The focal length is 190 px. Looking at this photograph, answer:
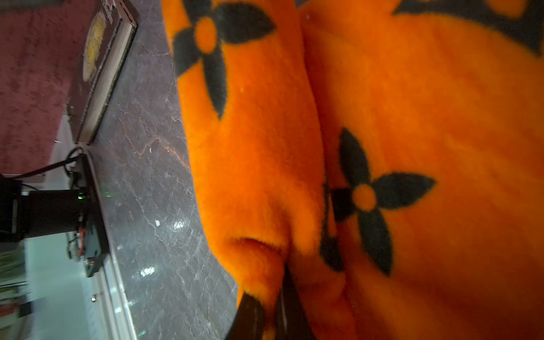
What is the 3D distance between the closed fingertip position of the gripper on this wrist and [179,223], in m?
0.130

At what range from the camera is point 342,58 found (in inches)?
3.72

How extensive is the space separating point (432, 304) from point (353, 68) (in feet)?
0.329

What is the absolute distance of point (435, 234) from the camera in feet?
0.247

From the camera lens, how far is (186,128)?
8.6 cm

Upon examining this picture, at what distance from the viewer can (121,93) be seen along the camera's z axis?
0.943ft

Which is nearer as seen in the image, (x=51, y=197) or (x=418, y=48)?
(x=418, y=48)

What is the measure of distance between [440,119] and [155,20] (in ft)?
1.024

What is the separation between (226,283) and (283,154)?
126mm

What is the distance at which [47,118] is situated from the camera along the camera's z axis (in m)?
0.467

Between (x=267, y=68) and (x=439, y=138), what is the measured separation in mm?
72

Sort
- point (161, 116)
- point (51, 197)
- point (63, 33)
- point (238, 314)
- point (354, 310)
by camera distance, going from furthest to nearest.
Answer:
point (63, 33) > point (51, 197) > point (161, 116) > point (354, 310) > point (238, 314)

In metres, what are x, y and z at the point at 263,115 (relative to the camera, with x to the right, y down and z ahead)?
(-0.002, -0.019, 0.074)

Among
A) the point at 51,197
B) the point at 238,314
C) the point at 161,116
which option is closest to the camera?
the point at 238,314

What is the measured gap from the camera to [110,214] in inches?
11.09

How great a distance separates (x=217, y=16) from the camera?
0.237 feet

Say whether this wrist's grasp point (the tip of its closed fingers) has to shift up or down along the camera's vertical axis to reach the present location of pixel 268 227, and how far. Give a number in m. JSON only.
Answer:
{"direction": "up", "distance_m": 0.029}

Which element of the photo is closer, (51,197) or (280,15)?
(280,15)

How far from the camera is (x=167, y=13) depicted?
0.267 ft

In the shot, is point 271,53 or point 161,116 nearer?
point 271,53

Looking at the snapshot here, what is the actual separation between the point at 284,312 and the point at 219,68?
3.44 inches

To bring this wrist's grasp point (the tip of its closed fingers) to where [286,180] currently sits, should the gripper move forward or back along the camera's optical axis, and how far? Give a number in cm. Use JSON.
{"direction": "back", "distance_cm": 2.0}

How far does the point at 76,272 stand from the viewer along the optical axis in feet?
1.118

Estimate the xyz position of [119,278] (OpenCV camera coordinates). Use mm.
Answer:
(-200, 137, 254)

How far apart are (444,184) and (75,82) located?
21.69 inches

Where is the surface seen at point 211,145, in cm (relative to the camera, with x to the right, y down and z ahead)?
(-2.3, -0.9, 7.8)

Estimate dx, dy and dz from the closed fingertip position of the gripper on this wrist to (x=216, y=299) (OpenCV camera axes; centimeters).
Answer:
(-4.4, 5.1, 6.2)
